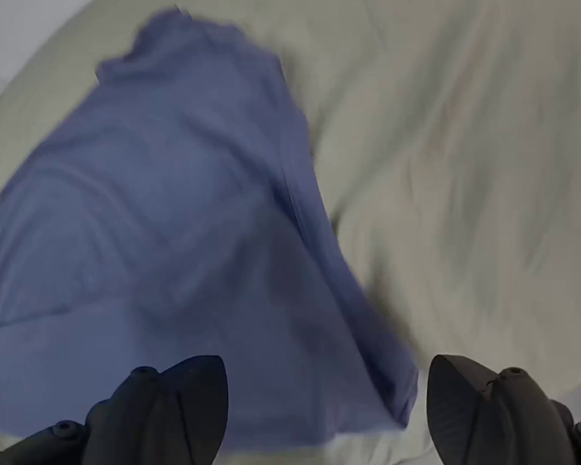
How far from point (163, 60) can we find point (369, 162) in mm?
268

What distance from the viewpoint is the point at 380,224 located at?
0.18 metres

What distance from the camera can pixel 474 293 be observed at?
0.494 feet

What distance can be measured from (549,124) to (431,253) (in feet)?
0.45

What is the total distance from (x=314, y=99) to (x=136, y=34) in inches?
14.31

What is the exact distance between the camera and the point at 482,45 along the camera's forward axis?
0.20m

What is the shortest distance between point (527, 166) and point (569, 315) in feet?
0.32

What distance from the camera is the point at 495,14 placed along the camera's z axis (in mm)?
205

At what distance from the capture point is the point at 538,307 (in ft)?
0.45

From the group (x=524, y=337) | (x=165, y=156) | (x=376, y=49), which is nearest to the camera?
(x=524, y=337)

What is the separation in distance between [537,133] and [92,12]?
100.4 centimetres

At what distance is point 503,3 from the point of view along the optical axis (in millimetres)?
207

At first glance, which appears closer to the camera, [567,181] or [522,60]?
[567,181]

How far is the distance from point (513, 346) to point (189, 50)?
1.250ft

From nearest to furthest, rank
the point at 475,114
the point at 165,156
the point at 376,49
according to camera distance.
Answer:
the point at 475,114, the point at 376,49, the point at 165,156

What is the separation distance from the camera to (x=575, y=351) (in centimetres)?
12.0

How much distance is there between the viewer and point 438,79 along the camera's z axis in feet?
0.65

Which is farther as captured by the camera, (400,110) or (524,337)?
(400,110)

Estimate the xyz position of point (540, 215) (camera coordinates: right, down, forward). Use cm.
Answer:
(15.2, -1.0, 14.9)

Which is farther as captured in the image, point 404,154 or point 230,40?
point 230,40

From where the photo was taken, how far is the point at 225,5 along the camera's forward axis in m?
0.33

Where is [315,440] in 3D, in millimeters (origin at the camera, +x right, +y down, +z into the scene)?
(12, 120, 155)

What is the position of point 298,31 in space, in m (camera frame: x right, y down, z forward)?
(0.004, -0.195, 0.263)
